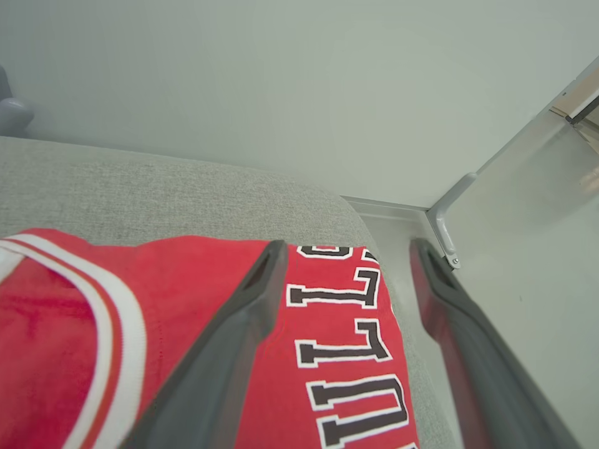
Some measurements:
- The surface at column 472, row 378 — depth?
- Approx. 0.058 metres.
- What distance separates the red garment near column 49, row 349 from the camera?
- Approx. 0.128 metres.
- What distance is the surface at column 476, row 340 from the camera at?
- Approx. 0.064 metres.
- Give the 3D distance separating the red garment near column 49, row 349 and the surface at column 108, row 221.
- Approx. 0.107 metres.
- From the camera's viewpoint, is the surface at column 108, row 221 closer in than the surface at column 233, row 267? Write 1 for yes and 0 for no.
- 0
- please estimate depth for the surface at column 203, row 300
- Approx. 0.161 metres.
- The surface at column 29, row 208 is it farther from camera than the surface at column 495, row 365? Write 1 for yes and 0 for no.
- 1
